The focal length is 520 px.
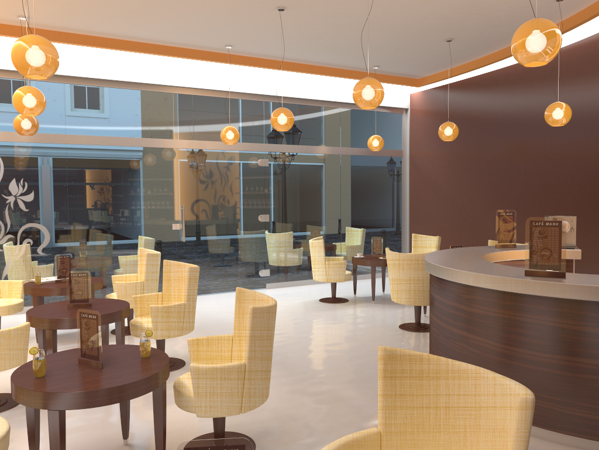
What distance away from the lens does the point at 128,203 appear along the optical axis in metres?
8.27

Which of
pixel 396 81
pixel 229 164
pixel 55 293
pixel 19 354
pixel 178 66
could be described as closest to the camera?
pixel 19 354

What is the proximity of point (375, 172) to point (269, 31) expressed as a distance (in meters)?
4.15

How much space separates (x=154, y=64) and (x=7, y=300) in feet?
13.8

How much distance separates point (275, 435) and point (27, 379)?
5.48 ft

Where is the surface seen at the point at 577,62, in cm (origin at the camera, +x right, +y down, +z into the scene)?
(387, -225, 722)

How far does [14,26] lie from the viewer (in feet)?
22.8

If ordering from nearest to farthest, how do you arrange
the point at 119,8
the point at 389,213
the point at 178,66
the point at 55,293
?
the point at 55,293
the point at 119,8
the point at 178,66
the point at 389,213

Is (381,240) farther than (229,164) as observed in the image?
No

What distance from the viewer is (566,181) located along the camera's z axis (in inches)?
294

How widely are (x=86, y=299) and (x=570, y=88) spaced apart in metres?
6.87

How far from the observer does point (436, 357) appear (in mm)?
2179

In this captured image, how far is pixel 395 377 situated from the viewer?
7.27 feet

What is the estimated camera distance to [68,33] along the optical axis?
728 centimetres

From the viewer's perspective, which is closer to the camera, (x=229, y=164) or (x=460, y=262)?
(x=460, y=262)

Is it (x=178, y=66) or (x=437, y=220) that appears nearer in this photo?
(x=178, y=66)

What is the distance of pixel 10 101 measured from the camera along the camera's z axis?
743 centimetres

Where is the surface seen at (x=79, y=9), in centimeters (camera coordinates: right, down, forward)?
(-270, -265, 638)

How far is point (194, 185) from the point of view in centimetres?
877

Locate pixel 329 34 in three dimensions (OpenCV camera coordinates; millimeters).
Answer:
(432, -2734, 7447)

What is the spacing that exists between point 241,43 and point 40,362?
6.13m

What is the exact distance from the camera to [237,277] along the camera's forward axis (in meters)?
9.22

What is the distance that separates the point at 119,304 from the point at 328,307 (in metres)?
3.74
